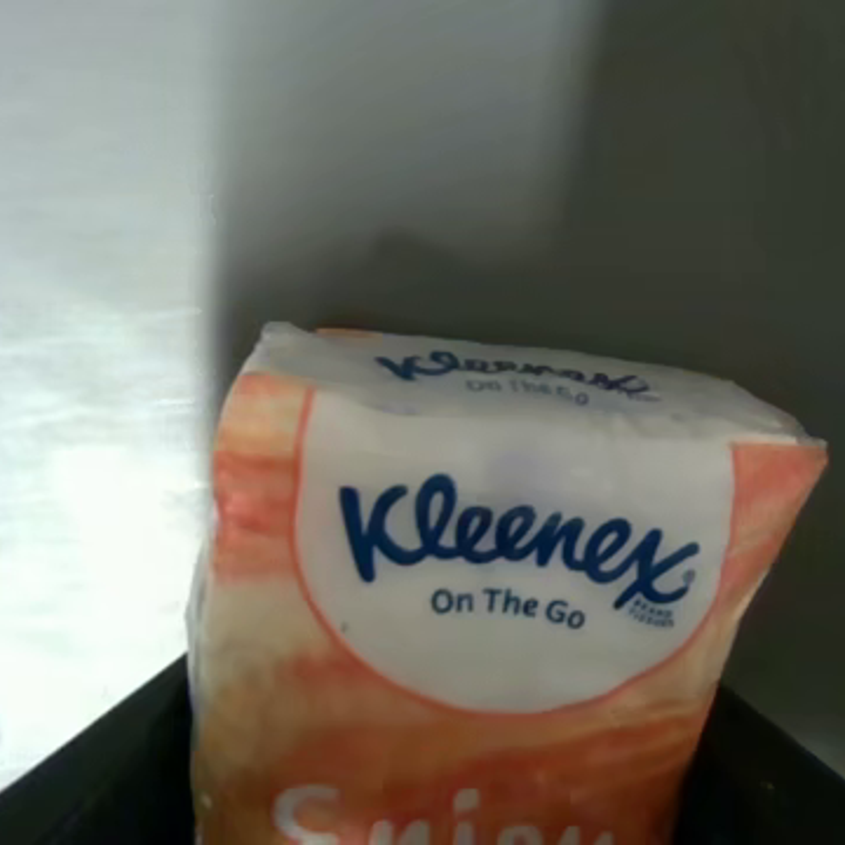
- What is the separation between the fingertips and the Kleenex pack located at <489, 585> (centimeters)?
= 3.9
